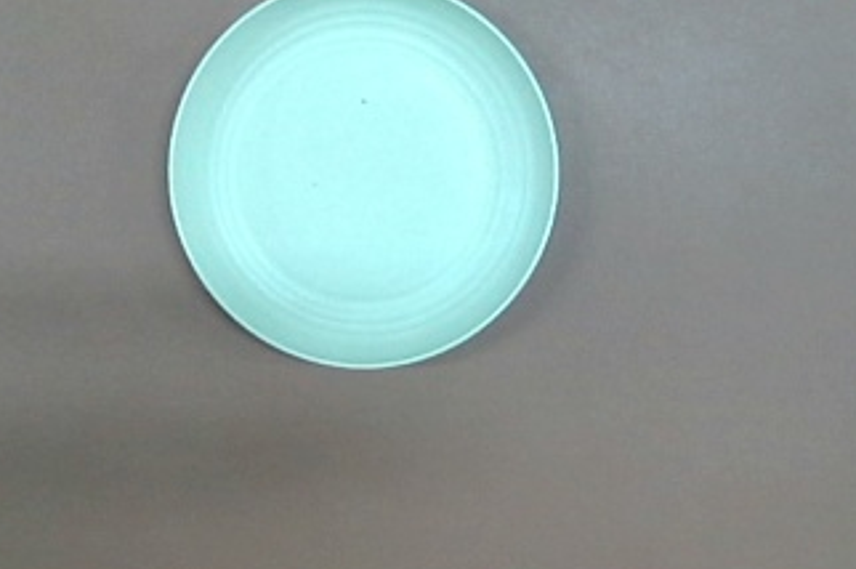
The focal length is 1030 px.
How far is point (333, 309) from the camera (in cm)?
61.9
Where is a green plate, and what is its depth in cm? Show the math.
Location: (365, 174)
Opposite edges: (168, 172), (559, 172)
Size in pixels = 559 - 168 = 391 px
Physical size ≈ 22.9 cm
Distance = focal length × physical size / size in pixels = 1030 × 22.9 / 391 = 60.3 cm
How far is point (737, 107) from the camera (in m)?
0.616
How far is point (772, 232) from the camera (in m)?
0.627
